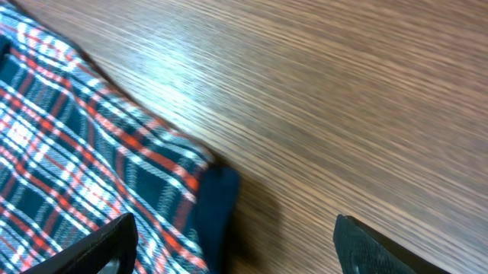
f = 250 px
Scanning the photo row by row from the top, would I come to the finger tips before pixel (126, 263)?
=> yes
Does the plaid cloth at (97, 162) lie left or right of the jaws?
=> left
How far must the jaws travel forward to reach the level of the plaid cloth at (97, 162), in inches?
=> 2.8
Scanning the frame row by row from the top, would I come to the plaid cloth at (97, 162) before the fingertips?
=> yes
